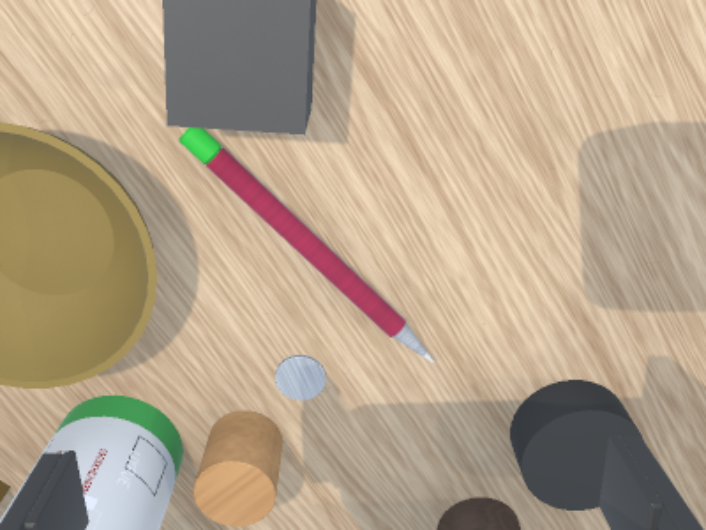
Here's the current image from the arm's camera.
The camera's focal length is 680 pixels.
(1) Identify the one closer to the camera: the coin @ <300, 377> or the cube @ <239, 53>.
Solution: The cube
(2) So how far away from us is the cap @ <567, 440> in this picture?
Solution: About 27.7 cm
(3) What's the distance to the pen @ <299, 235> from the camera position?
Solution: About 25.4 cm
(4) At what distance from the camera does the bowl @ <18, 255> appear?
Solution: About 26.2 cm
(5) Say the depth of the surface at <311, 301>.
Solution: About 27.5 cm
(6) Given the surface at <583, 495> and the surface at <599, 145>, return the one farther from the camera.
Solution: The surface at <583, 495>
